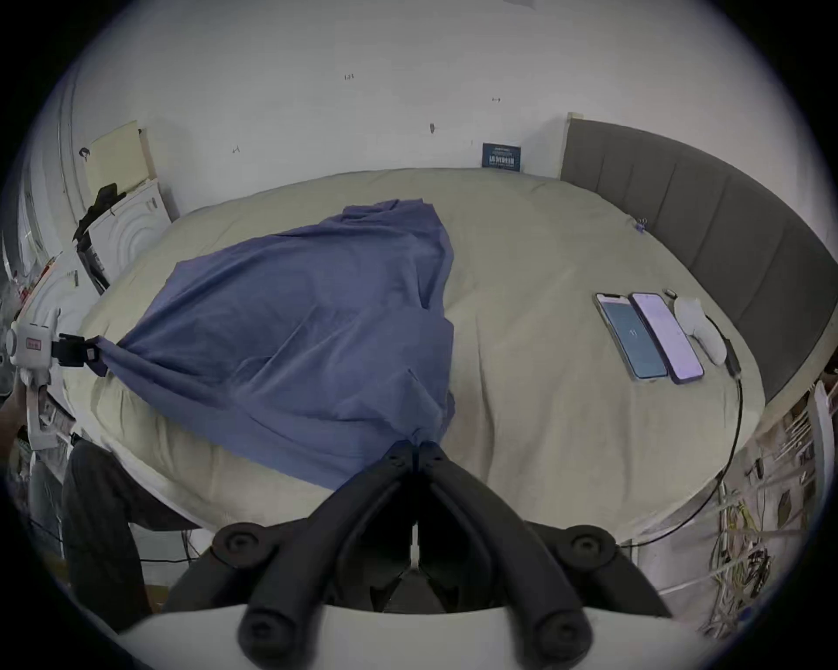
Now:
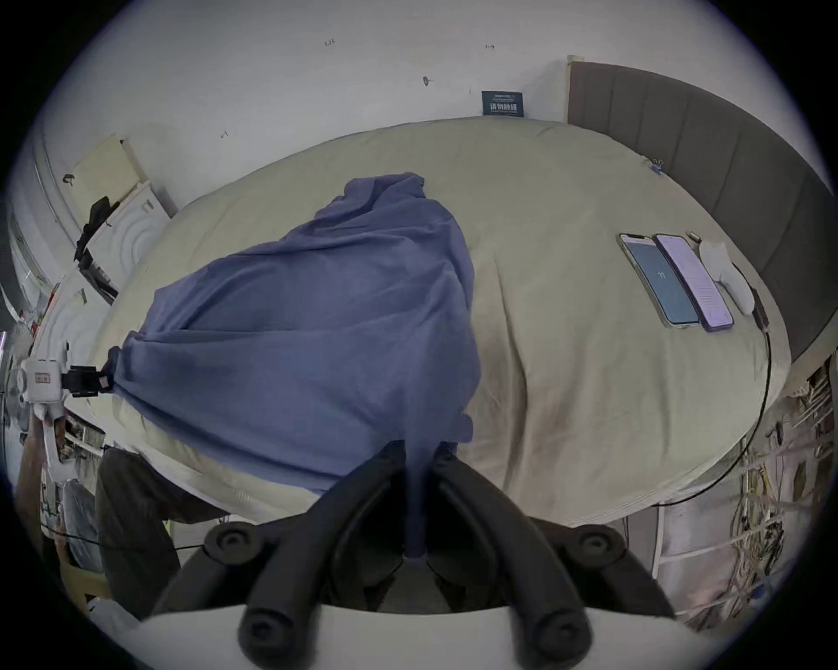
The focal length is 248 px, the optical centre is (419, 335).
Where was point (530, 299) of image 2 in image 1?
[505, 353]
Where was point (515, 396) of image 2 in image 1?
[483, 442]
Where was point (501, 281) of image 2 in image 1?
[479, 335]
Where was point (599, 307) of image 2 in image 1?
[569, 363]
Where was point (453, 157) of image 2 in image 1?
[449, 208]
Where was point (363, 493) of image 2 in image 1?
on the gripper
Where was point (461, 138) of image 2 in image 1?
[459, 188]
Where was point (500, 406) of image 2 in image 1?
[468, 450]
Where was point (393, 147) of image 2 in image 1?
[394, 191]
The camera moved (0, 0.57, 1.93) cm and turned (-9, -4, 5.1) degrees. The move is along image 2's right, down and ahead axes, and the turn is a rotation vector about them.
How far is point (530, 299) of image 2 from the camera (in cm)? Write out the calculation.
Match in image 1: (505, 353)
Lens distortion: too large to triangulate
Estimated depth ≈ 20.9 cm
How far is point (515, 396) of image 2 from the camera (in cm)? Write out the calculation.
Match in image 1: (483, 442)
Lens distortion: too large to triangulate
Estimated depth ≈ 16.8 cm
